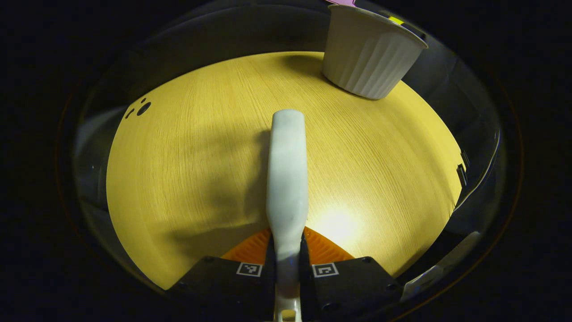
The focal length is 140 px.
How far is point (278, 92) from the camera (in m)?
0.213
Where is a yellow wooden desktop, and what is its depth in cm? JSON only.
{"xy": [188, 156], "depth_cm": 15.7}
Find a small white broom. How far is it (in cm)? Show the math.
Position in the image: (287, 169)
Edge pixels: (267, 215), (307, 215)
Size in the image = 307 - 267 = 40 px
Physical size: about 3.1 cm
Distance = focal length * physical size / size in the image = 140 * 3.1 / 40 = 10.8 cm
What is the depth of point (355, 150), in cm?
18.2
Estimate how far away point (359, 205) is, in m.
0.155
